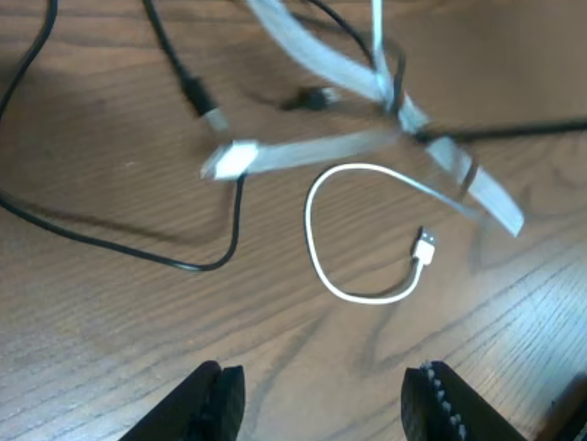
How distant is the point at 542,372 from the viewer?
411 millimetres

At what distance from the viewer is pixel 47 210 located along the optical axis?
0.776 feet

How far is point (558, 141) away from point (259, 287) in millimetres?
395

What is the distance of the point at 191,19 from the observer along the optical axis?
295 mm

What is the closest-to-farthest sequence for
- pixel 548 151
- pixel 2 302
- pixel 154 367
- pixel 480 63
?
1. pixel 2 302
2. pixel 154 367
3. pixel 480 63
4. pixel 548 151

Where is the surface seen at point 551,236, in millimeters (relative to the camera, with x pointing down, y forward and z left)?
(16, 458, -258)

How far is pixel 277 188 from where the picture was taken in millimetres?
305

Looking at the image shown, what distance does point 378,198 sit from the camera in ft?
1.14

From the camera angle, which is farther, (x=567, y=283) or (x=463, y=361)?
(x=567, y=283)

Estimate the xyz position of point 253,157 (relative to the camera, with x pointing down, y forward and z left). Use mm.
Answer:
(-39, 300, 24)

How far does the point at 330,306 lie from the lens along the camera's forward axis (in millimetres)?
309

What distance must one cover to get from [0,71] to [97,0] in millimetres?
66

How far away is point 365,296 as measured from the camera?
0.33m

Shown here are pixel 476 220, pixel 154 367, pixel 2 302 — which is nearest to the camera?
pixel 2 302

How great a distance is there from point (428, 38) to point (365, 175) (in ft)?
0.52

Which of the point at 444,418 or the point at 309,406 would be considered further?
the point at 309,406

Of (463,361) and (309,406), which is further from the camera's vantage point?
(463,361)

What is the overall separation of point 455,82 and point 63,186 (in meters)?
0.34

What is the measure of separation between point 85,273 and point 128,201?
42 mm

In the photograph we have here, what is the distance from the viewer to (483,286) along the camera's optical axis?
0.39m

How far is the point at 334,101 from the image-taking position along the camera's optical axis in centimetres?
34.3

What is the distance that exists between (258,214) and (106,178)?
88 mm

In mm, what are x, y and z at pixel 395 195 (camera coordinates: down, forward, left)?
(-19, 358, -78)
